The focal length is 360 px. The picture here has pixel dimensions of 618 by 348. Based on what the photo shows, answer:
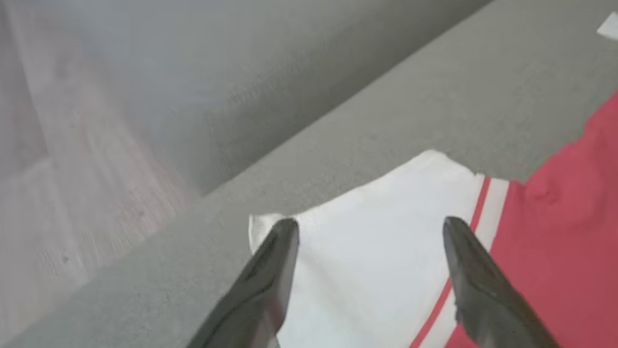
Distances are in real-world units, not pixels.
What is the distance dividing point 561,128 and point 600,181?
4.5 cm

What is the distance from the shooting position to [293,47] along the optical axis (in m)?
0.40

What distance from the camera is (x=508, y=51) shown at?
0.27 meters

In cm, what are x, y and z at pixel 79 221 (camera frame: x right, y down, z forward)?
(-45.4, 9.6, 78.8)

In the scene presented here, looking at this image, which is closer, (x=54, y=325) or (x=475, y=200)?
(x=475, y=200)

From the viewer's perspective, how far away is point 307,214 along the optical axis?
0.733 ft

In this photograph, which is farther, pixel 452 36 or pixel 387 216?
pixel 452 36

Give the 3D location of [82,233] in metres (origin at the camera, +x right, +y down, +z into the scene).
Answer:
(-0.439, 0.117, 0.767)

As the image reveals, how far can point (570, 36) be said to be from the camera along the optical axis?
260 millimetres

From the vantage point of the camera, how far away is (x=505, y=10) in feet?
1.03

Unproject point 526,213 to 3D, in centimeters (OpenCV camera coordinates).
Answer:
(11.5, 2.1, 17.6)

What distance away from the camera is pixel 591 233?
16.1cm

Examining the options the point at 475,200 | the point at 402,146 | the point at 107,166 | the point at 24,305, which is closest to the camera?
the point at 475,200

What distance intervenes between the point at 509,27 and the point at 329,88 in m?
0.19

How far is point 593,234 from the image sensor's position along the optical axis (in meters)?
0.16

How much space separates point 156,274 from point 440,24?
0.43 m

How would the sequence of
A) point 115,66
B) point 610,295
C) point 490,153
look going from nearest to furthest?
point 610,295 < point 490,153 < point 115,66

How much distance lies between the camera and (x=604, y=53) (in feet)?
0.77

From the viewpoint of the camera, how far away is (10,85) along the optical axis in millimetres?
1197

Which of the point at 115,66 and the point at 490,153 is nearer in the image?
the point at 490,153

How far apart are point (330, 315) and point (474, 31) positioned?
26.9 centimetres

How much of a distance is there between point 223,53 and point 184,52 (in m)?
0.05

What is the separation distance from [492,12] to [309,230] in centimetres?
26.9
